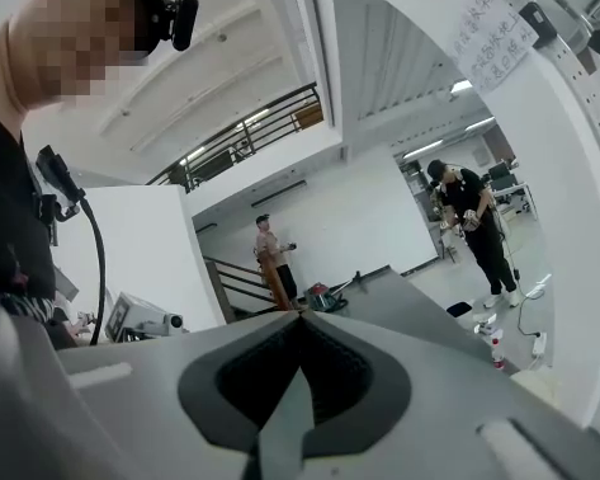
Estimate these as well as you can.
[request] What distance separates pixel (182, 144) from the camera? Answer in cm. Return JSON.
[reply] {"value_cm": 510.6}
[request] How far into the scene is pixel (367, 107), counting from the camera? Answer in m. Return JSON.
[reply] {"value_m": 2.405}
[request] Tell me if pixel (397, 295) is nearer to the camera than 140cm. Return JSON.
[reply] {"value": false}
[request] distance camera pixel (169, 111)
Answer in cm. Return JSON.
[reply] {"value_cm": 426.3}
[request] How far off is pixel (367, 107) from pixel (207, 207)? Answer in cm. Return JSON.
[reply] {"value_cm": 316.0}
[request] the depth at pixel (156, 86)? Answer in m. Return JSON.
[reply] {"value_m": 3.307}
